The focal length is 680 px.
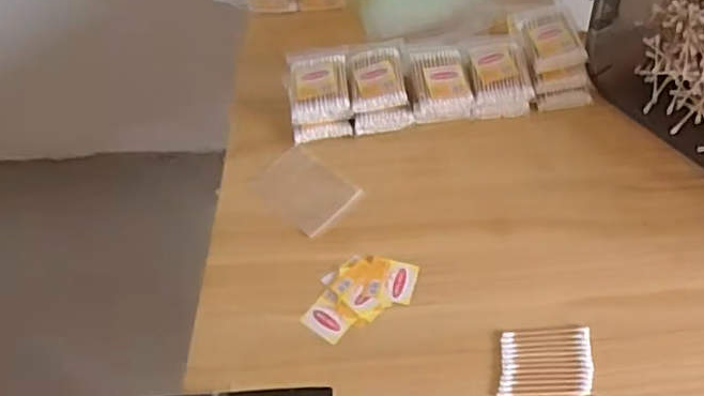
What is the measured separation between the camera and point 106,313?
58.48 inches

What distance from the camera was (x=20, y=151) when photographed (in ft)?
6.247

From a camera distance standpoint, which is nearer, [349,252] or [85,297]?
[349,252]

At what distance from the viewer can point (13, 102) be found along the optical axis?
185.9cm

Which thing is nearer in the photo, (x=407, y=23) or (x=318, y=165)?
(x=318, y=165)

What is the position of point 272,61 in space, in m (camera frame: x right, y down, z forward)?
(-0.096, -0.170, 0.854)

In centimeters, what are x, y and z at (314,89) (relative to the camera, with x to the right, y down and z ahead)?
(-3.7, -11.1, 69.5)

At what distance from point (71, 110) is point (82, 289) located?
651mm

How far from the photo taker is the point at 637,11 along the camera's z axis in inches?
27.16

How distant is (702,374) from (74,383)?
124.5 cm

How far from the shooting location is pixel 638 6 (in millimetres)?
694

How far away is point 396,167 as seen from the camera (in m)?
0.673

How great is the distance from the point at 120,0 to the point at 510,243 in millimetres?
1550

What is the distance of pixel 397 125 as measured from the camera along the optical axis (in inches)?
27.50

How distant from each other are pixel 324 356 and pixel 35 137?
1581 mm

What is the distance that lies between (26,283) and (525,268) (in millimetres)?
1088

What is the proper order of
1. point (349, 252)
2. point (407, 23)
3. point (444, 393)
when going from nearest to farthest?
point (444, 393)
point (349, 252)
point (407, 23)

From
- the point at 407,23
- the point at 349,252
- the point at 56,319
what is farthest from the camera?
the point at 56,319

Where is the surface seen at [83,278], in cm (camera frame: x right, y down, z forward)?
(-51.6, 15.2, 145.8)

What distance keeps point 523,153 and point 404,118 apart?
127 millimetres

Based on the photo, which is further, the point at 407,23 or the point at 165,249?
the point at 165,249

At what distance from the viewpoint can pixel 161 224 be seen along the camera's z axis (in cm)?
154.3

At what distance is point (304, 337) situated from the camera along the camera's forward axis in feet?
1.970
